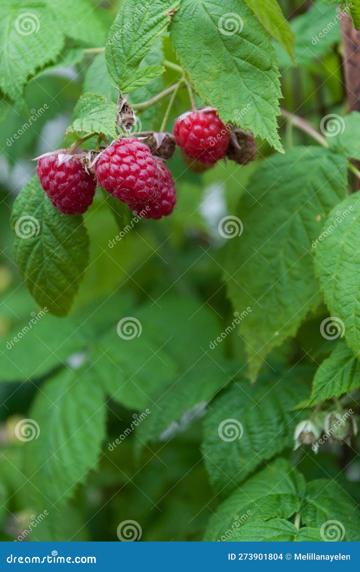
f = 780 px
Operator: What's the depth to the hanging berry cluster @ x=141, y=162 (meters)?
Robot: 0.239 m or so.
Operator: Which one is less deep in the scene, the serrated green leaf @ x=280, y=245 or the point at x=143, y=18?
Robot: I'd say the point at x=143, y=18.
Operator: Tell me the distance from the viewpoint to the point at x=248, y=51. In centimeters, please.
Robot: Approximately 25.3 cm.
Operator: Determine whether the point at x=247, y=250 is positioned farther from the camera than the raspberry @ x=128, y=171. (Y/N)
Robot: Y
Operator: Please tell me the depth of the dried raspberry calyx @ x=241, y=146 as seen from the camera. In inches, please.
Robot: Its depth is about 10.4 in.
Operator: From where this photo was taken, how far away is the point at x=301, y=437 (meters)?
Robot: It's about 0.279 m away.
